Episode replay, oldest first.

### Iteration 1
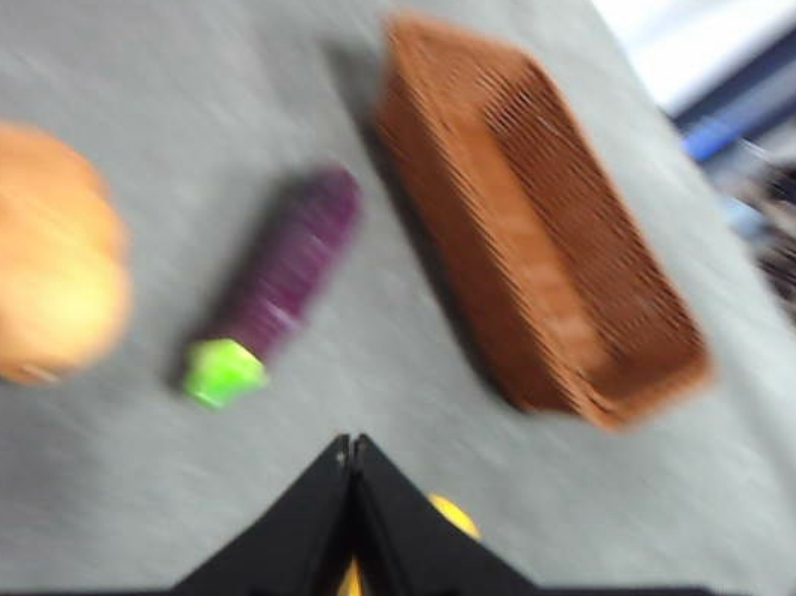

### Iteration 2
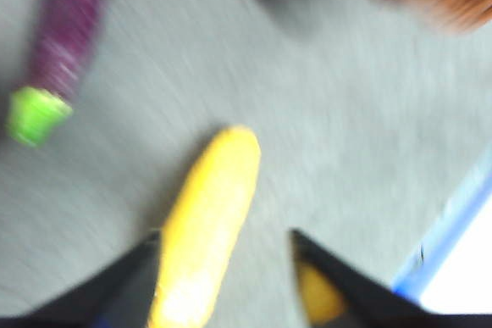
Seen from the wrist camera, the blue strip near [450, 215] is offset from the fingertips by 19.0 centimeters right.
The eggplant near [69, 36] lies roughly 16.4 centimeters from the fingertips.
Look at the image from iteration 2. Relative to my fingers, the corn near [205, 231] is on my left.
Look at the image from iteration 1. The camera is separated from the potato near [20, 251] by 22.7 centimeters.
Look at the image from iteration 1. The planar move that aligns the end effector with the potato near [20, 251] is 10.9 centimeters left and 1.3 centimeters up.
